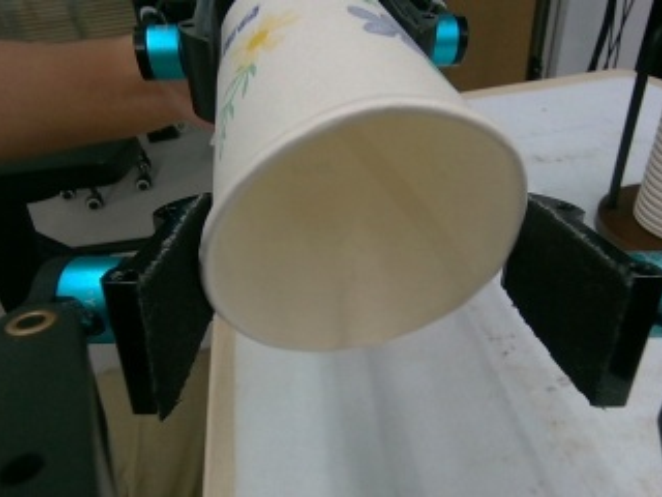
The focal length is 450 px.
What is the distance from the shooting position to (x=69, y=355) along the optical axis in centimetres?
6.2

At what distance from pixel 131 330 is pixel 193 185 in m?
2.081

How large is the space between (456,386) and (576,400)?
5.4cm

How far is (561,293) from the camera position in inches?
3.45

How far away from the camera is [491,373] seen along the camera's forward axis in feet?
0.749

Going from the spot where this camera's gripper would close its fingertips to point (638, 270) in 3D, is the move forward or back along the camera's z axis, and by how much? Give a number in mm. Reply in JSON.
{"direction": "back", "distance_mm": 39}

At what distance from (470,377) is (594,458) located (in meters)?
0.061

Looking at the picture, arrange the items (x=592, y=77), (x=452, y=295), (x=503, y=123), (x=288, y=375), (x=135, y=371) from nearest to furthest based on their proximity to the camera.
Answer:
(x=135, y=371)
(x=452, y=295)
(x=288, y=375)
(x=503, y=123)
(x=592, y=77)

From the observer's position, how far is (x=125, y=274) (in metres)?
0.073

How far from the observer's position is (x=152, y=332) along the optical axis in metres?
0.073

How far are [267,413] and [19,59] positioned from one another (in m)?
0.299

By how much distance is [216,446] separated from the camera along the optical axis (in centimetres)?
21.2

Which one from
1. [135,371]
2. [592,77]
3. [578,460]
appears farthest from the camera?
[592,77]

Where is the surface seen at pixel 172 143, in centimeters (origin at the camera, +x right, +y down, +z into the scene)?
(-89.1, -58.9, 251.2)

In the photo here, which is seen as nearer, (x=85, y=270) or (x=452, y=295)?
(x=85, y=270)

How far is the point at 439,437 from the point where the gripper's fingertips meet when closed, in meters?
0.126

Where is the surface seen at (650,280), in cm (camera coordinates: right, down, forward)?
(5.1, 0.5, 7.2)

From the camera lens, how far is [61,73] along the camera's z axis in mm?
308

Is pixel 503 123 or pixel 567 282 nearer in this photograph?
pixel 567 282

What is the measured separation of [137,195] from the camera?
6.631ft

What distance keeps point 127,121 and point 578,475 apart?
34.3 cm

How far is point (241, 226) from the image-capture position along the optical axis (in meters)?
0.084

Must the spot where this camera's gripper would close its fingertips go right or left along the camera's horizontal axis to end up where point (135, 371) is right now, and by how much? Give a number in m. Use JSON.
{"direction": "left", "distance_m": 0.040}

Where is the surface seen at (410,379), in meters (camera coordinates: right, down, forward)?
(0.041, 0.067, 0.230)

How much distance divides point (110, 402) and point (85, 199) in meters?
1.960

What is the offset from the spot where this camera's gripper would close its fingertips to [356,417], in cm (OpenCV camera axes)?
(0.5, 7.3, 10.4)

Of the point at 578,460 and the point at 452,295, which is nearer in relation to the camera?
the point at 452,295
